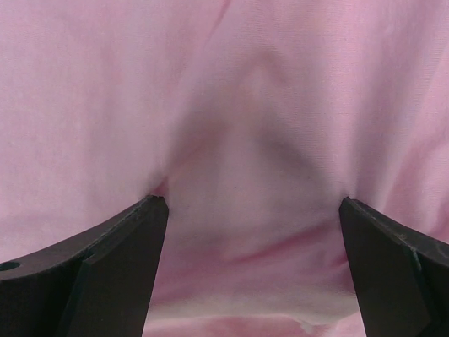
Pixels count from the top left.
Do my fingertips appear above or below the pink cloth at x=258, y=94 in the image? below
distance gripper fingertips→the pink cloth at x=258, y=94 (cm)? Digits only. 5.1
